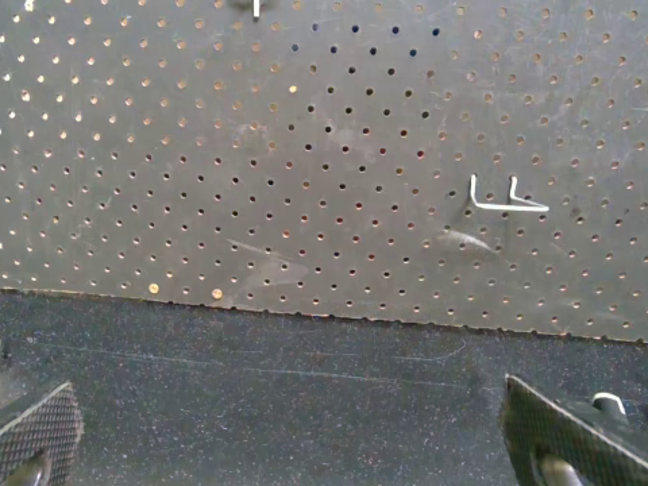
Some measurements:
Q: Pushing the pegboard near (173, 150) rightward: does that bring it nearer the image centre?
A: yes
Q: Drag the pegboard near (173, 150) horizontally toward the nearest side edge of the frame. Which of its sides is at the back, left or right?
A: right
